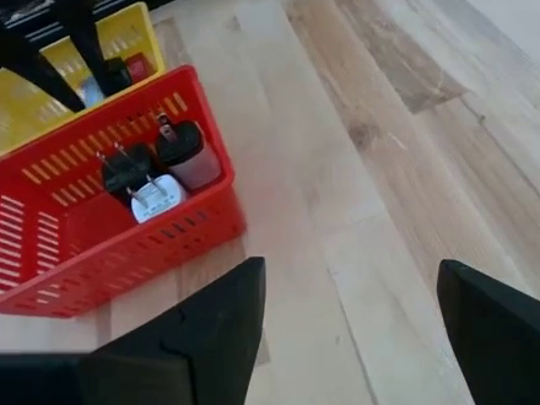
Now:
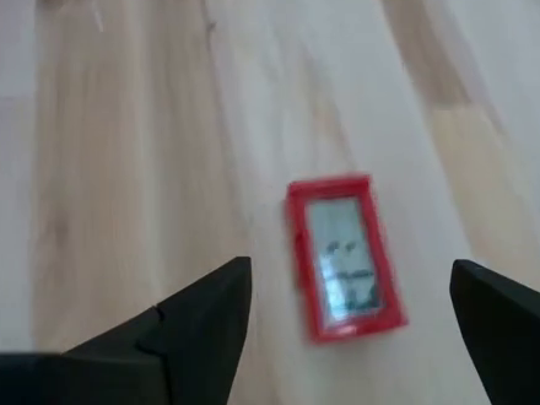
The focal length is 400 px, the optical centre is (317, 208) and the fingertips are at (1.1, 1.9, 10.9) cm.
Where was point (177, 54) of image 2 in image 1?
[467, 146]
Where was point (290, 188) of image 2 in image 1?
out of view
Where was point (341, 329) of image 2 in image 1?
out of view
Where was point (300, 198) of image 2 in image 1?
out of view
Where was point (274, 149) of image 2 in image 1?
out of view
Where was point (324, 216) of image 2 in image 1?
out of view
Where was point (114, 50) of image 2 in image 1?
[422, 159]
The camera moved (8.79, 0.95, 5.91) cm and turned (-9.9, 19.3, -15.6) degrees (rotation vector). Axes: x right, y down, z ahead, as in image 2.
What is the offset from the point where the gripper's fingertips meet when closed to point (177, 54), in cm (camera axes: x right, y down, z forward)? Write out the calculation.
Same point in image 1: (467, 146)
Lens distortion: small
Without the rotation = (467, 146) rotated by (9.9, -19.3, 15.6) degrees = (349, 104)
Shift in x = 349 − 177 = 172 px
Pixels from centre = 349 − 317 = 32 px
Depth = (focal length × move right − pixels from centre × move ahead) / shift = (400 × 8.79 − 32 × 5.91) / 172 = (3516 − 189.12) / 172 = 3326.88 / 172 = 19.3 cm
Right of the camera = (x − centre x) × depth / focal length = (177 − 317) × 19.3 / 400 = -6.8 cm
Down from the camera = (y − centre y) × depth / focal length = (54 − 208) × 19.3 / 400 = -7.4 cm
Offset = (right, down, depth) − fingertips = (-6.8, -7.4, 19.3) − (1.1, 1.9, 10.9) = (-7.9, -9.3, 8.4) cm
Would the fingertips close on that exact spot? no
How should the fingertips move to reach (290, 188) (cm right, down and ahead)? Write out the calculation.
Same point in image 1: out of view, so can't triangulate
Estimated depth ≈ 15.9 cm
Right of the camera = (x − centre x) × depth / focal length = (290 − 317) × 15.9 / 400 = -1.1 cm
Down from the camera = (y − centre y) × depth / focal length = (188 − 208) × 15.9 / 400 = -0.8 cm
Offset = (right, down, depth) − fingertips = (-1.1, -0.8, 15.9) − (1.1, 1.9, 10.9) = (-2.2, -2.7, 5.0) cm
Would the fingertips close on that exact spot? no
